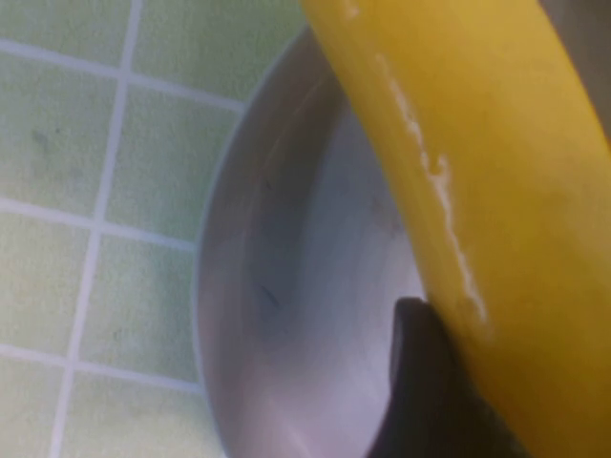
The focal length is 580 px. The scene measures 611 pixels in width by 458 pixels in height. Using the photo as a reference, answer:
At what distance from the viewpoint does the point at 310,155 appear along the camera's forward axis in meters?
0.17

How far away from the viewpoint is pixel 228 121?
0.17 metres

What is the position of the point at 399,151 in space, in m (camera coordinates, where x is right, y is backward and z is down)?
(0.016, -0.100, -0.016)

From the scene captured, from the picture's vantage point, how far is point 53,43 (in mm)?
167

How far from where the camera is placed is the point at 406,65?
9.4 cm

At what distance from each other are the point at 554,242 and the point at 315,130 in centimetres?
9.2

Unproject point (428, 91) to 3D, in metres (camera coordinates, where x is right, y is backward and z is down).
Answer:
(0.020, -0.092, -0.024)

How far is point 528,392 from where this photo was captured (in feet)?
0.30

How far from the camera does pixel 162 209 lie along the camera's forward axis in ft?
0.57

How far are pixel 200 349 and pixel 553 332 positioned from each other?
0.346ft

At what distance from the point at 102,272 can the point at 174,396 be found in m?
0.04

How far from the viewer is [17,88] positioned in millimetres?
168

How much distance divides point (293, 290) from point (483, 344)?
8.6 centimetres

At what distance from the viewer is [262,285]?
0.17 meters

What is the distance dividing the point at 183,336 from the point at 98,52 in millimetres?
88

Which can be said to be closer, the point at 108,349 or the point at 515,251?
the point at 515,251

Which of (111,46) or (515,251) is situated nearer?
(515,251)

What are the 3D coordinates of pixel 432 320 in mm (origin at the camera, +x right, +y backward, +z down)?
(24, -106, 14)

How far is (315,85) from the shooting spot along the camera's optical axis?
0.537ft

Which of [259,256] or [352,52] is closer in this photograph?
[352,52]
